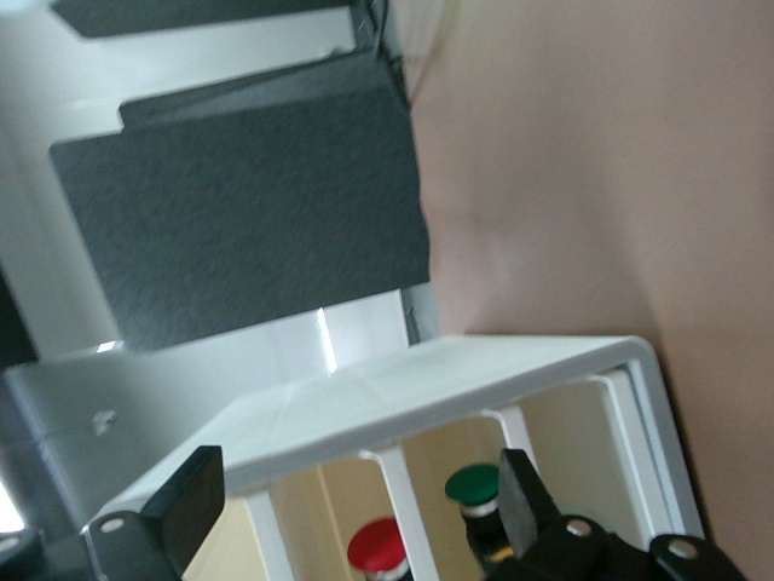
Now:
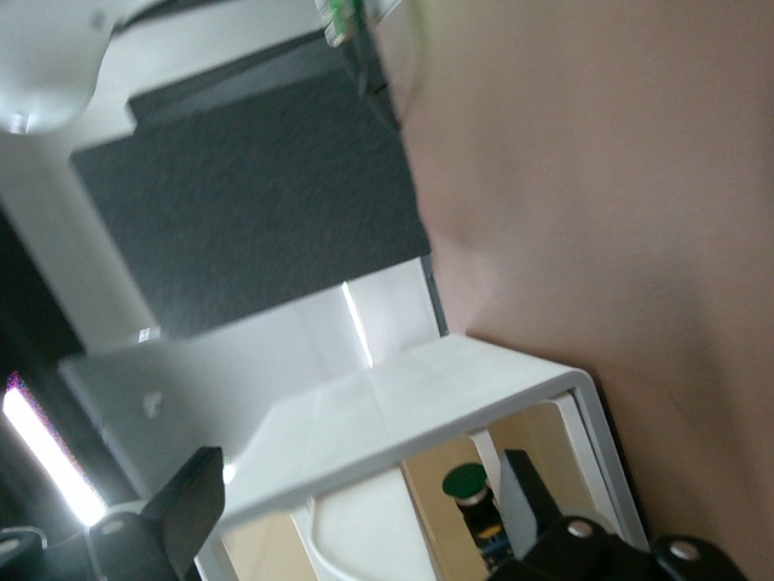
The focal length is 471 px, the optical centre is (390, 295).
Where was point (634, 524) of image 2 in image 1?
hidden
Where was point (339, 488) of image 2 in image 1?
[317, 467]
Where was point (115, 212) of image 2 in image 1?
[90, 211]
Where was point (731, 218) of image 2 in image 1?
out of view
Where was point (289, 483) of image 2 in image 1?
[250, 455]
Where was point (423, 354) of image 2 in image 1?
[418, 350]
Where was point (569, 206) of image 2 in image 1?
[644, 120]
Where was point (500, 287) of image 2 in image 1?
[518, 266]
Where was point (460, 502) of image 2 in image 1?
[466, 512]
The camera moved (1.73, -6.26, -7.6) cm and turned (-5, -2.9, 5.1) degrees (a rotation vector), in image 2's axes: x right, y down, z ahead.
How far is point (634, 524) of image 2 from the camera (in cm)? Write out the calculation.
Match in image 1: hidden, so can't triangulate
Estimated depth: about 33.0 cm
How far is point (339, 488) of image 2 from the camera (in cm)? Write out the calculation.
Match in image 1: (317, 467)
Lens distortion: small
Corrected for the turn = (317, 467) rotated by (5, 2.9, -5.1) degrees = (356, 425)
Parallax in y = 425 - 488 = -63 px
Pixels from centre = 425 - 295 = 130 px
Depth = (focal length * move down - pixels from centre * move ahead) / parallax = (471 * (-6.26) - 130 * (-7.6)) / (-63) = (-2948.46 - (-988)) / (-63) = -1960.46 / (-63) = 31.1 cm
